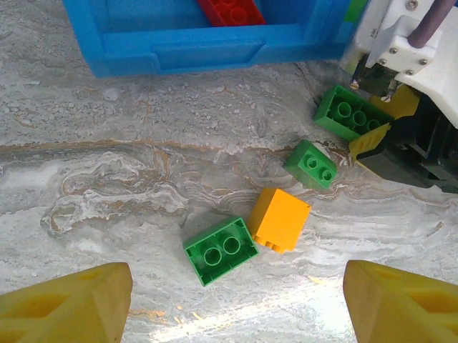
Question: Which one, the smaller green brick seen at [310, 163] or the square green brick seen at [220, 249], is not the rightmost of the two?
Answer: the square green brick

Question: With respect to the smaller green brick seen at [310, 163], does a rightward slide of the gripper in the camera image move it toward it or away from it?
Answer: toward it

